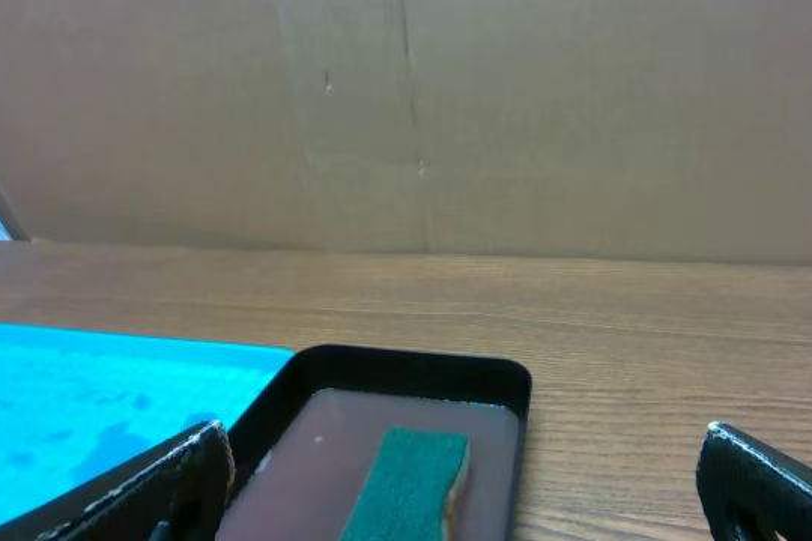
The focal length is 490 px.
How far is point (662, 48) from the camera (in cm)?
49.5
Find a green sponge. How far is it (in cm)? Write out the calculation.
Pixel: (403, 508)
Edge pixels: (368, 478), (455, 502)
Size in pixels = √((455 - 368)² + (502 - 478)²) = 90 px
Physical size ≈ 5.2 cm
Distance from the camera = focal length · physical size / size in pixels = 490 · 5.2 / 90 = 28.3 cm
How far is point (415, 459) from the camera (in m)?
0.29
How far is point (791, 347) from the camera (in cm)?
42.7
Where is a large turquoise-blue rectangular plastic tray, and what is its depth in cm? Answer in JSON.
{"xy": [93, 392], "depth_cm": 40.6}
